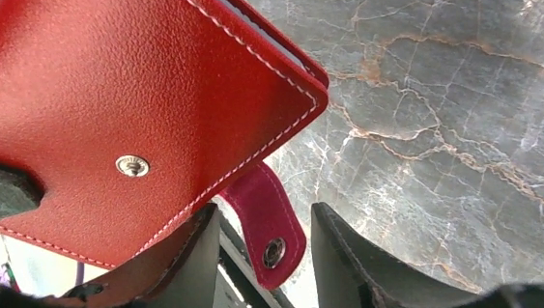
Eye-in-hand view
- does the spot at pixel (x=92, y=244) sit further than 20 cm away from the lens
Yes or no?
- No
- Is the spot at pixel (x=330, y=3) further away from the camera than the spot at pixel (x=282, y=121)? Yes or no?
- Yes
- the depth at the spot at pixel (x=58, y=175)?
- 11.6 cm
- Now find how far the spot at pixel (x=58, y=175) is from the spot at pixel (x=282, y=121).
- 6.5 cm
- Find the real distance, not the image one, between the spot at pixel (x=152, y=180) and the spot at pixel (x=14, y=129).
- 3.6 cm
